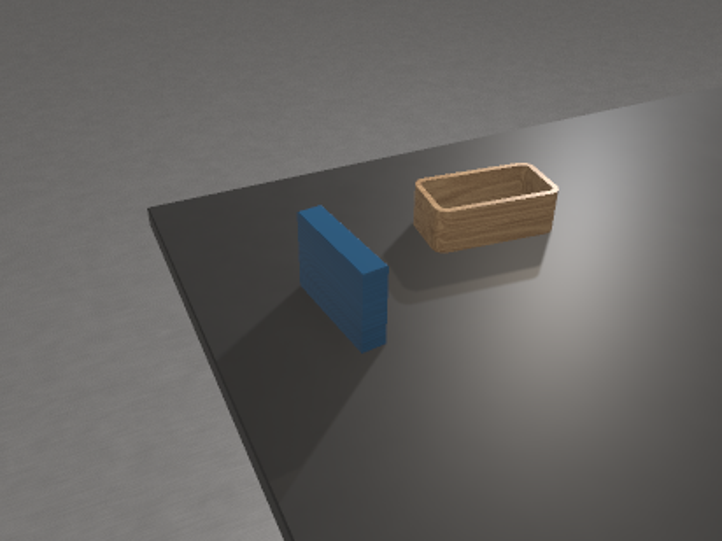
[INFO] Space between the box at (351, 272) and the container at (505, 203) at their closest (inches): 6
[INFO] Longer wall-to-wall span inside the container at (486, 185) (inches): 6
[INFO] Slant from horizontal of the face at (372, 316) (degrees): 90
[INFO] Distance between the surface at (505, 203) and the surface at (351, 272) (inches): 10
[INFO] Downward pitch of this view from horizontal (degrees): 36
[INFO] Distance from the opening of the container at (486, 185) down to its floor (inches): 2
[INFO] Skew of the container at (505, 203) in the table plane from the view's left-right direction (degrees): 19
